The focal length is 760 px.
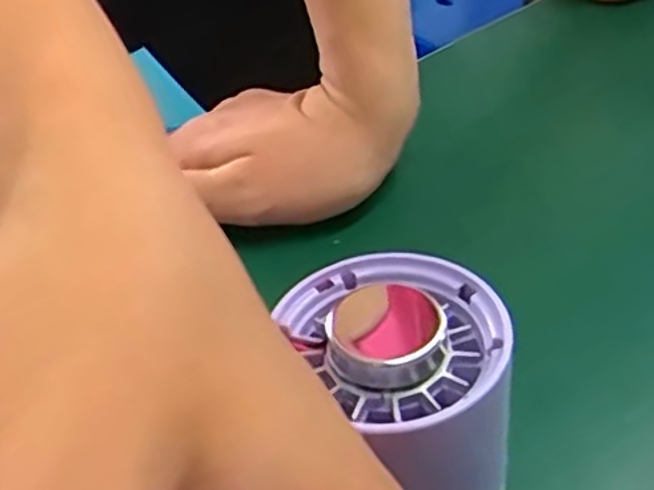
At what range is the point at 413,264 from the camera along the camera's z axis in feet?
0.72

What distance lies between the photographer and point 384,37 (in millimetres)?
317

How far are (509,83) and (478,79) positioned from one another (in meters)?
0.08

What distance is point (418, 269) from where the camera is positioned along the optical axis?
22.0 centimetres

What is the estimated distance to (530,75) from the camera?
99.1cm

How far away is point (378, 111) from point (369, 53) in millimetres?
23

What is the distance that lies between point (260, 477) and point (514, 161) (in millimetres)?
1033

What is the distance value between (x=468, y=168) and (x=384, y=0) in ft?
2.97

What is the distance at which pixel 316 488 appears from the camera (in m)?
0.12

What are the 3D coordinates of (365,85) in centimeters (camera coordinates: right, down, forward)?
(1.6, -6.5, 31.5)

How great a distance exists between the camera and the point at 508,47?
104.3 centimetres

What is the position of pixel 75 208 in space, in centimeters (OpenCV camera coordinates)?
(-3.9, -0.6, 12.2)

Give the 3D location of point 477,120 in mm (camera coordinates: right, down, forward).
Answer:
(228, -187, 1144)

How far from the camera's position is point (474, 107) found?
1.15 meters

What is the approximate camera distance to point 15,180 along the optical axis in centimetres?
13.1

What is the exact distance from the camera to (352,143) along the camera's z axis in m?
0.32

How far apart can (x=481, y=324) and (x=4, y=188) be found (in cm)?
12.2
